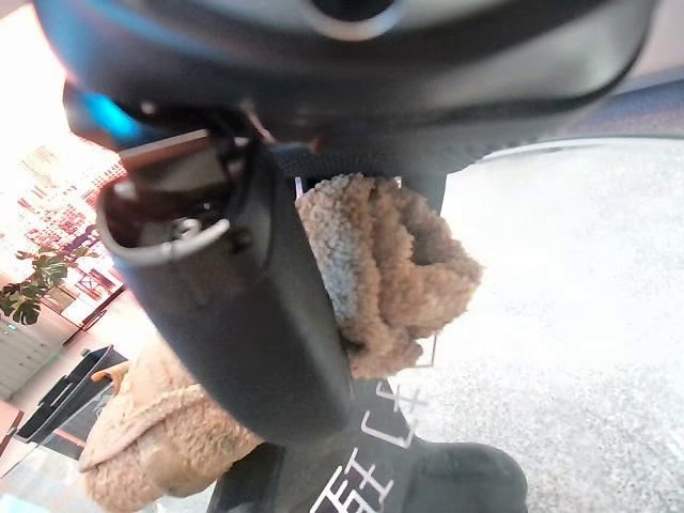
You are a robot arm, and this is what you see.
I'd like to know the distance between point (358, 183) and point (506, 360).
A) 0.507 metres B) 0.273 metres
A

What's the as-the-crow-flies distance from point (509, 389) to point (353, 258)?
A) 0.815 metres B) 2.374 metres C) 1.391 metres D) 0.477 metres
D

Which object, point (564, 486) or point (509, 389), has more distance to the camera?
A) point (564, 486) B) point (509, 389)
B

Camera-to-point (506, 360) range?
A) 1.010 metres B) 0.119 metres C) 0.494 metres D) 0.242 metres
C

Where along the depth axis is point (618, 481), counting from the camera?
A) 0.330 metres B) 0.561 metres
A

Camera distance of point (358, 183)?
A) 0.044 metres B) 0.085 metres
B

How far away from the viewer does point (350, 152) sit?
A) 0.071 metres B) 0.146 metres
A

